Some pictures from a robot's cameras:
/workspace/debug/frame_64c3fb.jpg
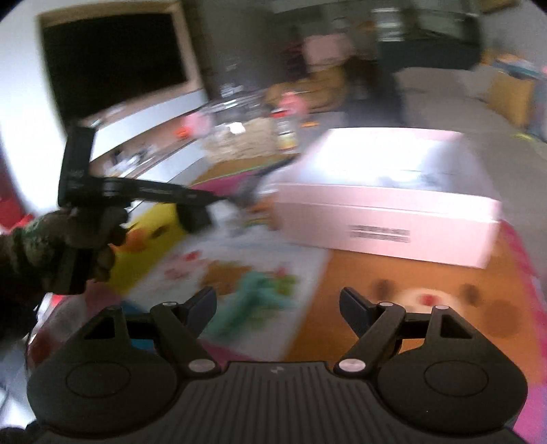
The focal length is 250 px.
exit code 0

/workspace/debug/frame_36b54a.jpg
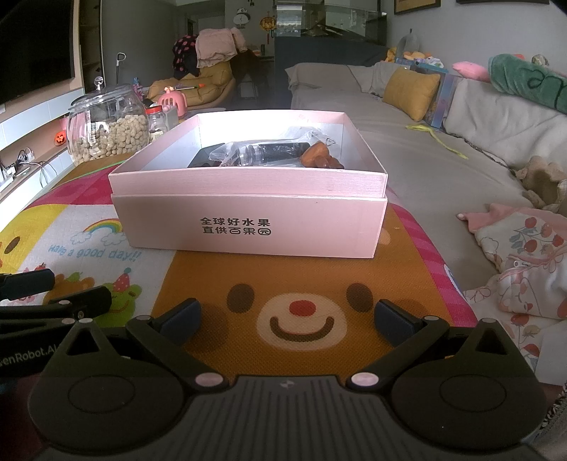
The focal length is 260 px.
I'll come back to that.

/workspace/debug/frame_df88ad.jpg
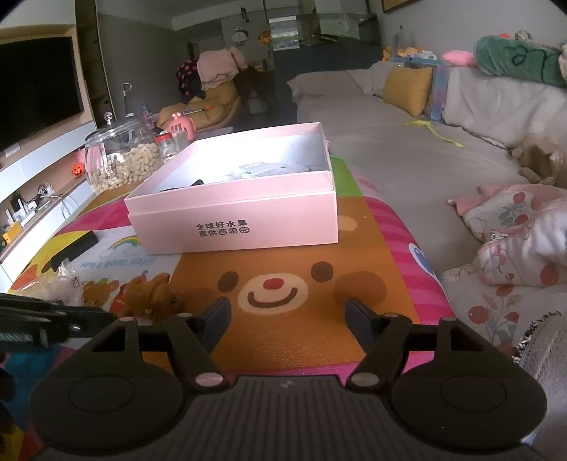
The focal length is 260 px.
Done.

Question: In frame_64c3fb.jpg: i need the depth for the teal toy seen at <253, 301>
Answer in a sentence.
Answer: Relative to the camera, the teal toy seen at <253, 301> sits at a depth of 21.3 centimetres.

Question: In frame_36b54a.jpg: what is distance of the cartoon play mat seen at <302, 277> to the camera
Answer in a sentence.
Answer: The camera is separated from the cartoon play mat seen at <302, 277> by 17.6 centimetres.

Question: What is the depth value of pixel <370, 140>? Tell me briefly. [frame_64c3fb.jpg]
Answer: Looking through the camera, pixel <370, 140> is about 33.5 centimetres away.

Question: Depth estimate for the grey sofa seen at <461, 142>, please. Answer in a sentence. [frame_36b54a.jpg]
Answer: The grey sofa seen at <461, 142> sits 76.0 centimetres from the camera.

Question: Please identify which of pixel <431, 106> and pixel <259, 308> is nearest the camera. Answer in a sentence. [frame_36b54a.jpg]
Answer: Between pixel <431, 106> and pixel <259, 308>, the one closer to the camera is pixel <259, 308>.

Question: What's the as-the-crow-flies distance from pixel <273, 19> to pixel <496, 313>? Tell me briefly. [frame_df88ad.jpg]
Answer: The straight-line distance between pixel <273, 19> and pixel <496, 313> is 268.4 centimetres.

